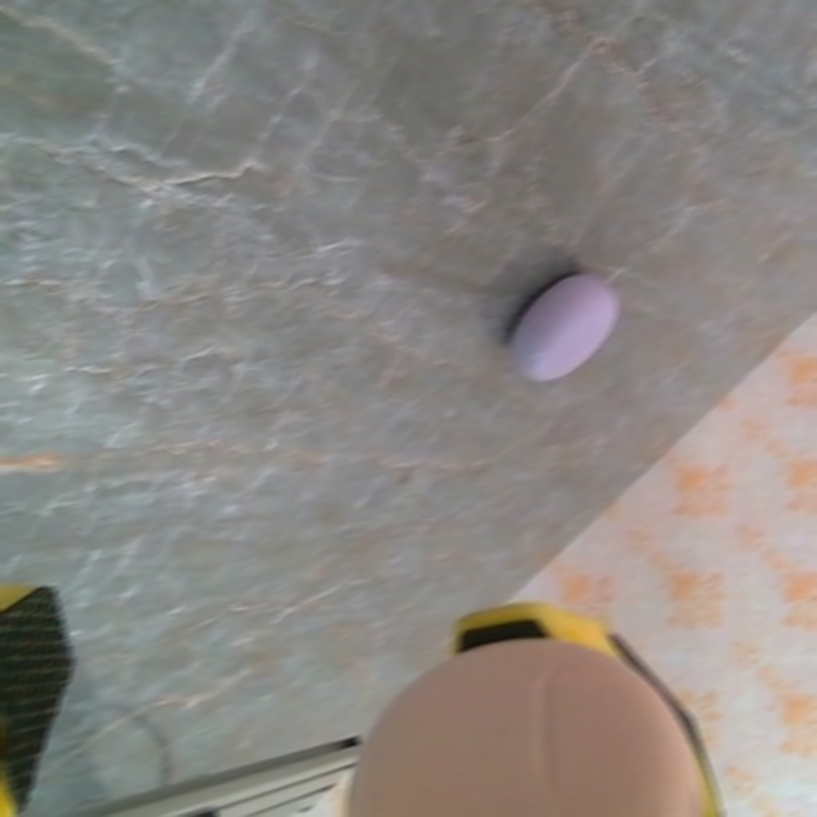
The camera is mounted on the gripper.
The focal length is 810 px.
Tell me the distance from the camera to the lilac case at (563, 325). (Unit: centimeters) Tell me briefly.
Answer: Somewhere near 32 centimetres.
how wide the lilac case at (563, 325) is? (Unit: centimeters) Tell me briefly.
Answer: I'd say 5 centimetres.
